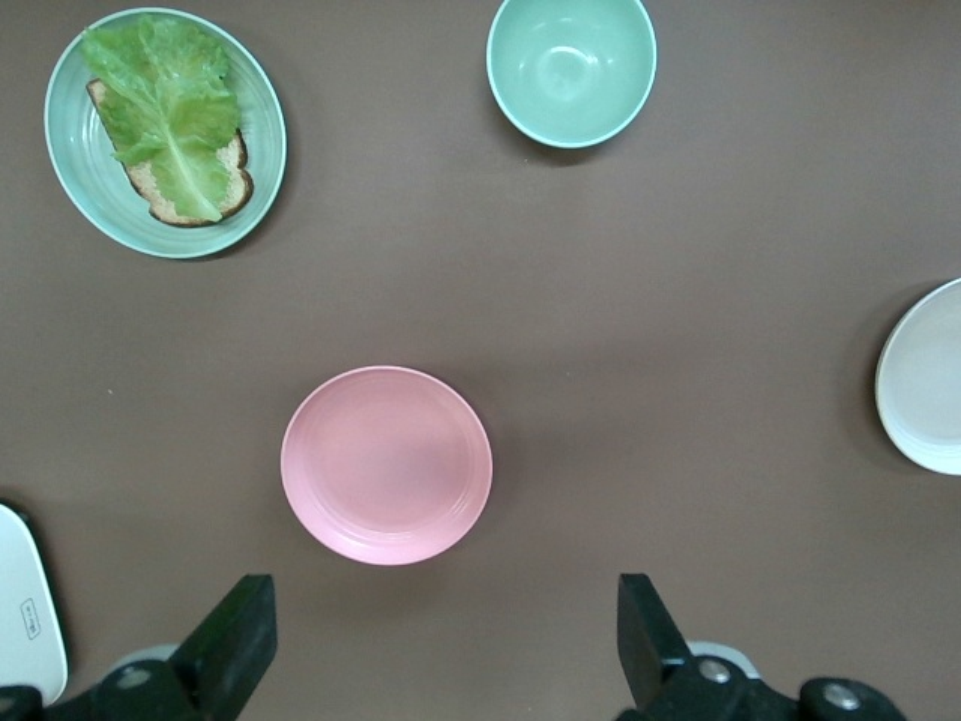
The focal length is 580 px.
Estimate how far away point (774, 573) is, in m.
0.605
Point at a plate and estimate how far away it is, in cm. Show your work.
Pixel: (385, 454)
Edges: (281, 465), (491, 465)
Span in pixels = 491 - 281 = 210 px
True span ≈ 19.9 cm
Distance = focal length * true span / span in pixels = 580 * 19.9 / 210 = 55.0 cm
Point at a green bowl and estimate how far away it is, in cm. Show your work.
Pixel: (572, 63)
Edges: (488, 74), (653, 74)
Span in pixels = 653 - 488 = 165 px
True span ≈ 13.4 cm
Distance = focal length * true span / span in pixels = 580 * 13.4 / 165 = 47.1 cm
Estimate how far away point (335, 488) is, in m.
0.577
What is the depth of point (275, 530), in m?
0.587
